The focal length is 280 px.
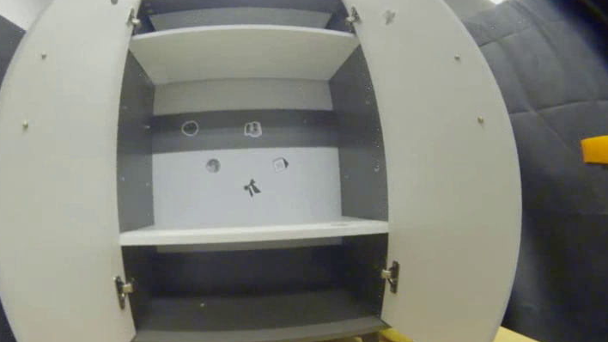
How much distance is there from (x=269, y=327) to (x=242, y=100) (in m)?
0.633

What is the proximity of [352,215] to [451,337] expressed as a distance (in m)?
0.425

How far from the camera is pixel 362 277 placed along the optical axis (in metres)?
0.539

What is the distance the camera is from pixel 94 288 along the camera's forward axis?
0.259m

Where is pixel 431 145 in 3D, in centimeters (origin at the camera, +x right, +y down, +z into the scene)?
(18.3, -4.8, 36.3)

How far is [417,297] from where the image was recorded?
1.153 feet

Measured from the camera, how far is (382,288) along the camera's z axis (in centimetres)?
45.5

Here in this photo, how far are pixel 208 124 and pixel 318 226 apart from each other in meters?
0.444

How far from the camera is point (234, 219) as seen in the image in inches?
26.76

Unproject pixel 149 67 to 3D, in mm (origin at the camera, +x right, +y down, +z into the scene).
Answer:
(-356, -316, 569)

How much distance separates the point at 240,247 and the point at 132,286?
0.288 m

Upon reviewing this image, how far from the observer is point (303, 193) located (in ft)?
2.401

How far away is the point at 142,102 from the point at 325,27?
558 millimetres

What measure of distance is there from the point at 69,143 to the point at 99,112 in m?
0.110

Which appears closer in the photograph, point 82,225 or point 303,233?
point 82,225

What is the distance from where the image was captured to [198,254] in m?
0.598

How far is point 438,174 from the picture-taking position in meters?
0.349

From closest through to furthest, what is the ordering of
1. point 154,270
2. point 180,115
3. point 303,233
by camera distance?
1. point 303,233
2. point 154,270
3. point 180,115

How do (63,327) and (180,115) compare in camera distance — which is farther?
(180,115)

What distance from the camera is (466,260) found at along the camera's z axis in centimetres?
27.5

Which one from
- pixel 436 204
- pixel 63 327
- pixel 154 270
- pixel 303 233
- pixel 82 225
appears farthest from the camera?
pixel 154 270

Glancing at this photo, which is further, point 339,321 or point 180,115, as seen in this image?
point 180,115

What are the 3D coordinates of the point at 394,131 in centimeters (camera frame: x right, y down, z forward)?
(15.9, -8.2, 45.9)
